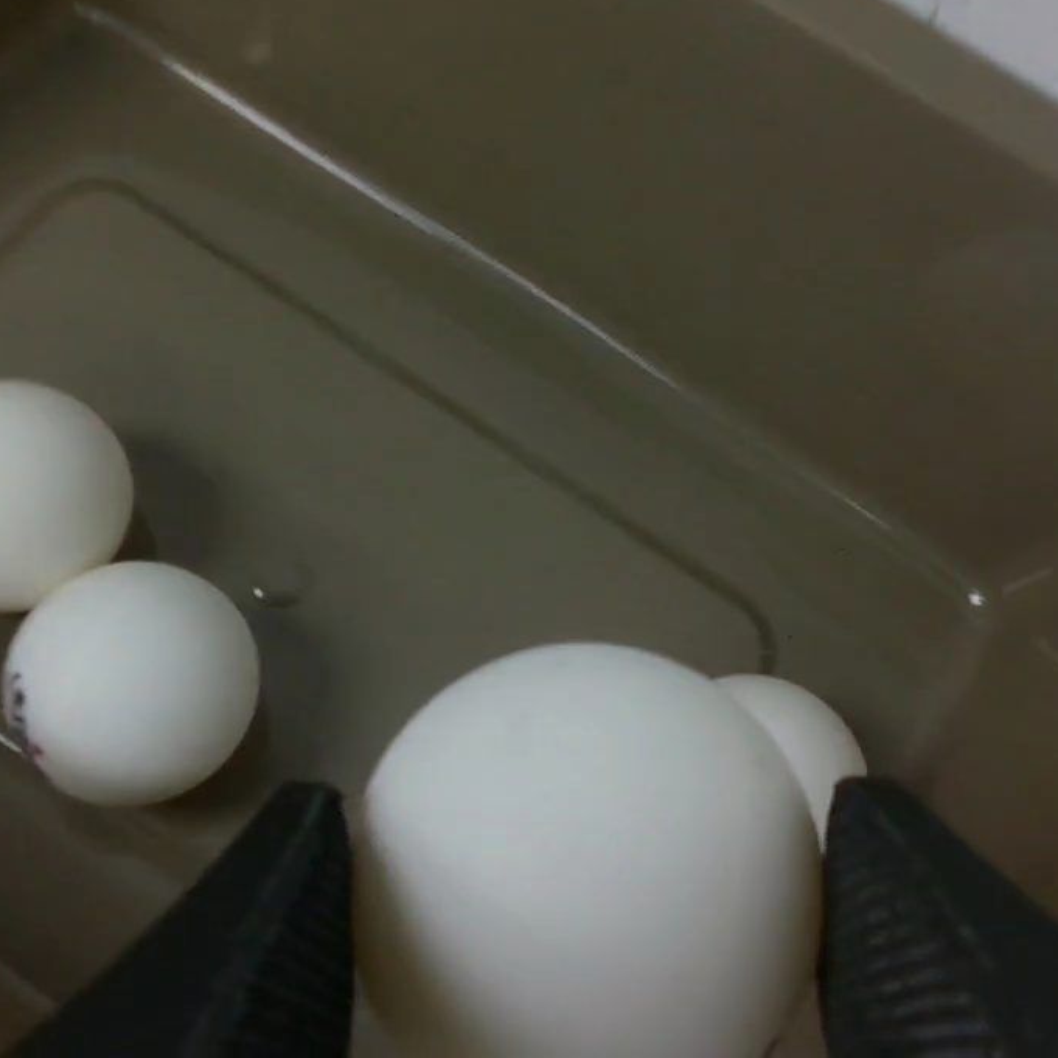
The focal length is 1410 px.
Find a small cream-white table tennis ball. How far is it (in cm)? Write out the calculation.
Position in the image: (584, 889)
Endpoints: (358, 850), (821, 850)
Span in the image = 821 - 358 = 463 px
Actual span ~ 3.6 cm
Distance = focal length * actual span / span in the image = 1410 * 3.6 / 463 = 11.0 cm
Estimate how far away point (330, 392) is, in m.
0.29
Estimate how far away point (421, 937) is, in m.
0.10
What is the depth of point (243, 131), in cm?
31.2
